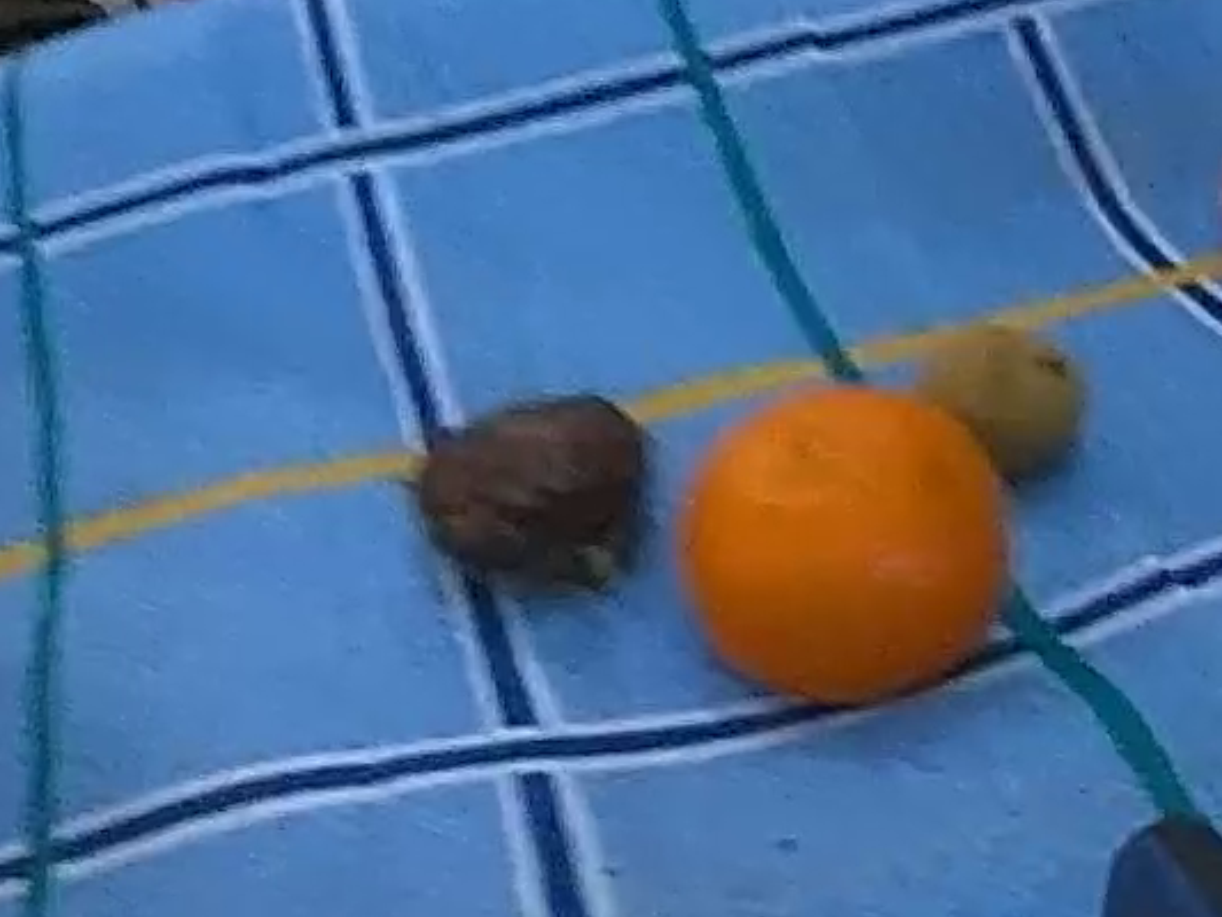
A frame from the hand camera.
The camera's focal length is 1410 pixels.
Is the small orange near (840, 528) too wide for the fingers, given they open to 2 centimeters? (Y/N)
Y.
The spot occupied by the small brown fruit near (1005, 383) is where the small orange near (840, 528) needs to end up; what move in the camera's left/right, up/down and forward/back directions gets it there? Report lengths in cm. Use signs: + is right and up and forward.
+3.6, +2.1, +3.2
